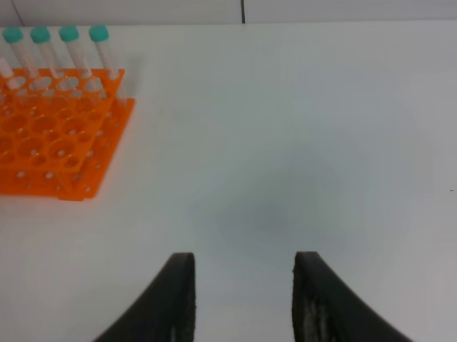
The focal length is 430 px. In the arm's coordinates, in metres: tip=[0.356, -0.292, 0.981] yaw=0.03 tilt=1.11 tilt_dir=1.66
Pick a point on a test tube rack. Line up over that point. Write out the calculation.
Test tube rack: at (61, 135)
Going straight down, the gripper lands: below the picture
Offset right in the picture ≈ -0.201 m
Offset up in the picture ≈ 0.273 m
Picture right, in the arm's axes = (cos(yaw), sin(yaw)) = (cos(0.03), sin(0.03)) = (1.000, 0.030)
Picture up, in the arm's axes = (-sin(yaw), cos(yaw)) = (-0.030, 1.000)
Move = offset right * picture right + offset up * picture up = -0.201 * (1.000, 0.030) + 0.273 * (-0.030, 1.000) = (-0.209, 0.267) m
New position = tip + move = (0.356, -0.292) + (-0.209, 0.267) = (0.147, -0.025) m
Length of the move = sqrt((-0.209)^2 + 0.267^2) = 0.339 m
Lined up to begin with (within 0.02 m)? 0.339 >= 0.02, so no
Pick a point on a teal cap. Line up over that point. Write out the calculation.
Teal cap: at (98, 33)
Going straight down, the gripper lands: below the picture
Offset right in the picture ≈ -0.159 m
Offset up in the picture ≈ 0.371 m
Picture right, in the arm's axes = (cos(yaw), sin(yaw)) = (cos(0.03), sin(0.03)) = (1.000, 0.030)
Picture up, in the arm's axes = (-sin(yaw), cos(yaw)) = (-0.030, 1.000)
Move = offset right * picture right + offset up * picture up = -0.159 * (1.000, 0.030) + 0.371 * (-0.030, 1.000) = (-0.170, 0.366) m
New position = tip + move = (0.356, -0.292) + (-0.170, 0.366) = (0.186, 0.074) m
Length of the move = sqrt((-0.170)^2 + 0.366^2) = 0.404 m
Lined up to begin with (within 0.02 m)? 0.404 >= 0.02, so no
